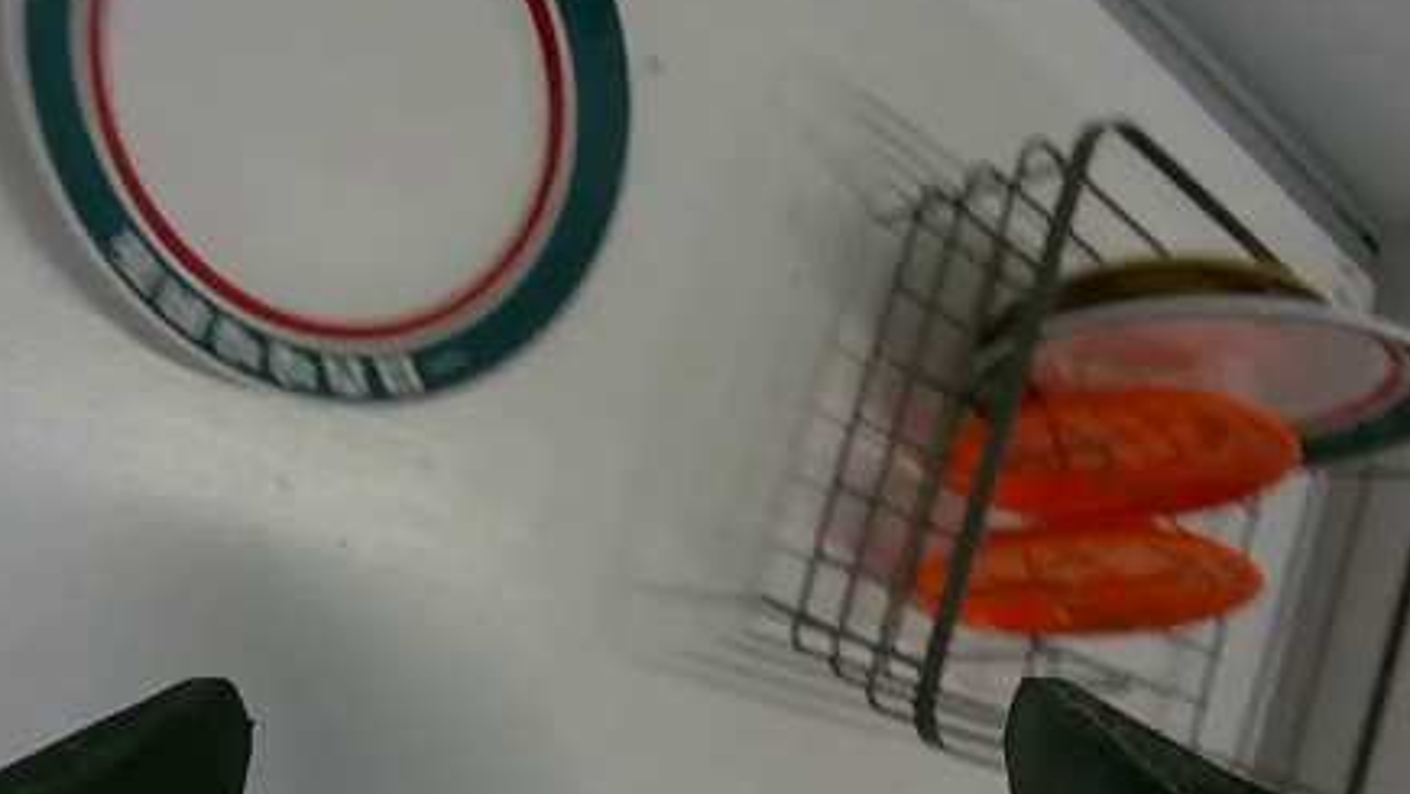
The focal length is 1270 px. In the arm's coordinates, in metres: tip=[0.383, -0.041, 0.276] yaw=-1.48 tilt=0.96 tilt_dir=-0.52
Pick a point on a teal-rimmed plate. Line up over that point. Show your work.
Teal-rimmed plate: pixel (322, 59)
Where the gripper would land: (47, 516)
Error right in the image ≈ 0.083 m
Error up in the image ≈ 0.133 m
Image right, in the arm's axes = (cos(yaw), sin(yaw)) = (cos(-1.48), sin(-1.48)) = (0.091, -0.996)
Image up, in the arm's axes = (-sin(yaw), cos(yaw)) = (0.996, 0.091)
Move = error right × image right + error up × image up = 0.083 × (0.091, -0.996) + 0.133 × (0.996, 0.091) = (0.140, -0.071) m
Goal = tip + move = (0.383, -0.041) + (0.140, -0.071) = (0.523, -0.112) m
Distance to move = √(0.140² + (-0.071)²) = 0.157 m
Lined up before the move (within 0.02 m)? 0.157 ≥ 0.02, so no
